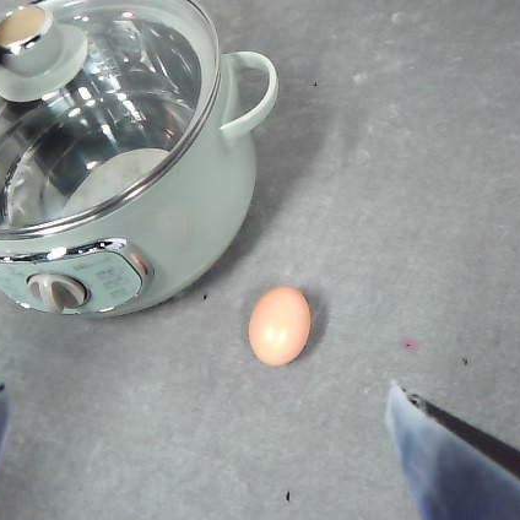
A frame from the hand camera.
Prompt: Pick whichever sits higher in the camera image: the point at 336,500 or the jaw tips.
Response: The jaw tips.

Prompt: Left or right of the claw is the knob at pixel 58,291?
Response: left

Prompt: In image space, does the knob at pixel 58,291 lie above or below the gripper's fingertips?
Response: Above.

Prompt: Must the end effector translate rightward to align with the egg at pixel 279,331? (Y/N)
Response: Y.

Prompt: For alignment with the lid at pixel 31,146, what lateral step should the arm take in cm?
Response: 15.2 to the left

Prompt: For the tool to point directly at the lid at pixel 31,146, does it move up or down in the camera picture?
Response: up

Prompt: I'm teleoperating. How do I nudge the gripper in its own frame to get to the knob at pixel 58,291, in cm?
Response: 10.2 to the left / 6.1 down / 23.2 forward

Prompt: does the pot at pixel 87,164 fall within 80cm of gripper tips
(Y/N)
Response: Y.

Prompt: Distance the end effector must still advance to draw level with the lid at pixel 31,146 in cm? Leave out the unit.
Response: 37.0

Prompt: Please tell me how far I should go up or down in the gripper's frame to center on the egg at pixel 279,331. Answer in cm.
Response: 8.9 down

